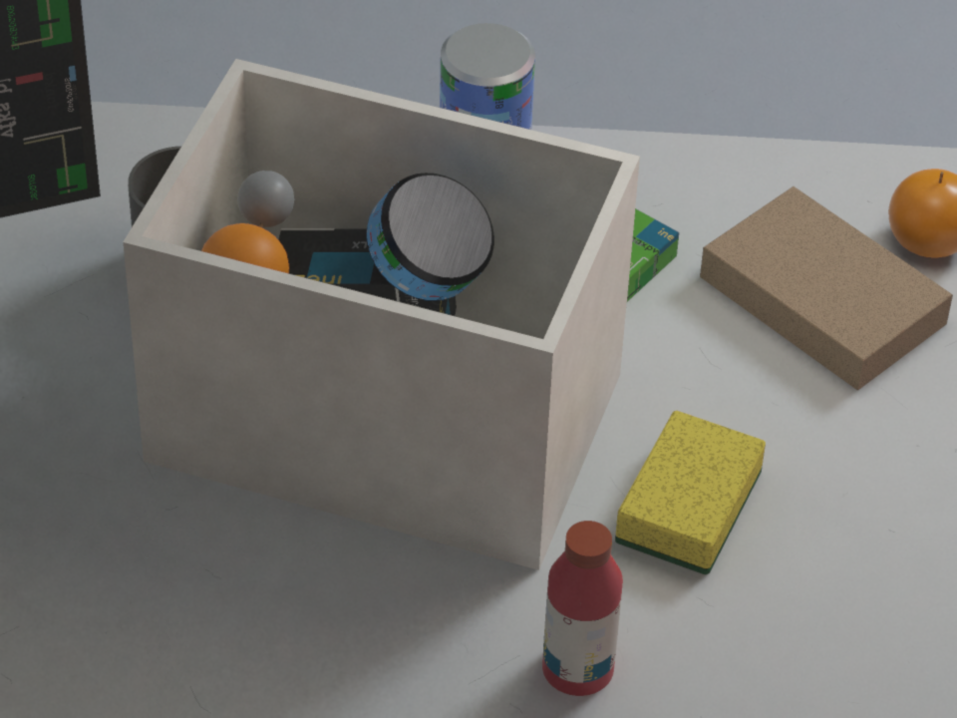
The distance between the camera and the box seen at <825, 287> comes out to 2.09 metres.
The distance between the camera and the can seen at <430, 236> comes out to 1.90 metres.
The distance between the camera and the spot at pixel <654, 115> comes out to 3.35 metres.
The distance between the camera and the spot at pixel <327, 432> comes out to 1.91 metres.
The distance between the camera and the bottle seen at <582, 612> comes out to 1.80 metres.
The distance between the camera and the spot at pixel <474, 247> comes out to 1.91 metres.
